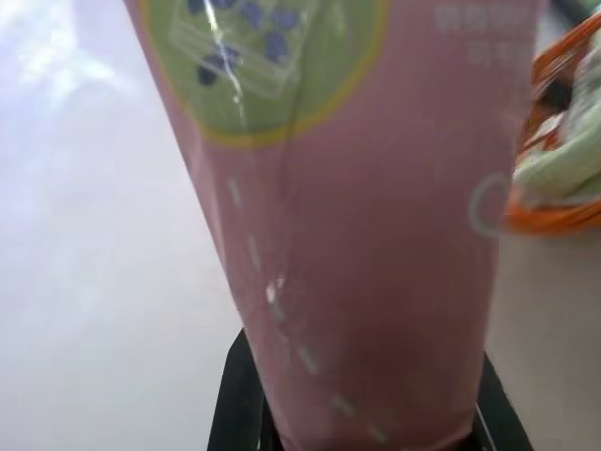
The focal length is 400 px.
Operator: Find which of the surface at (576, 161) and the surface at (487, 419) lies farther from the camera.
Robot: surface at (576, 161)
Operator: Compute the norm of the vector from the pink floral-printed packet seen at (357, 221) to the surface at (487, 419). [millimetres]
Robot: 40
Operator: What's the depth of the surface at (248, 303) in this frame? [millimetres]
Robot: 57
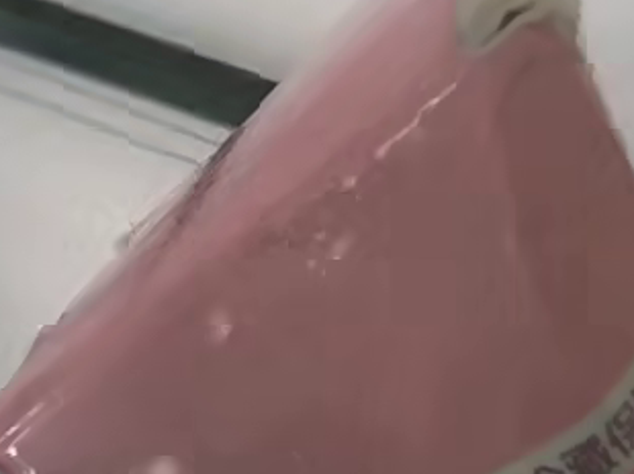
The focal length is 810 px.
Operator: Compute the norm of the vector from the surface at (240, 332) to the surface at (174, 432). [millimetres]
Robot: 9
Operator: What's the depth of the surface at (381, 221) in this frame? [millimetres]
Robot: 57
